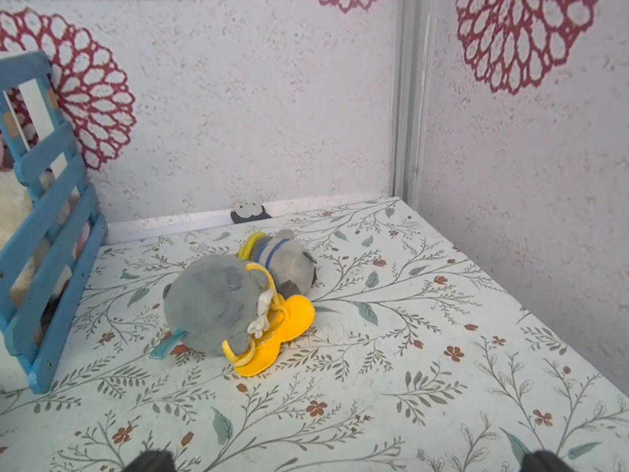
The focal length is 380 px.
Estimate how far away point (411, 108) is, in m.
0.572
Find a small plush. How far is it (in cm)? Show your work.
Pixel: (282, 254)
Edge pixels: (254, 233), (312, 285)
Apparent span = sqrt((312 - 254)**2 + (285 - 233)**2) = 78 px
True span ~ 8.2 cm
Depth = focal length * true span / apparent span = 380 * 8.2 / 78 = 39.9 cm
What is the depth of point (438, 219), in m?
0.584
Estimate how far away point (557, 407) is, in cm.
28.4
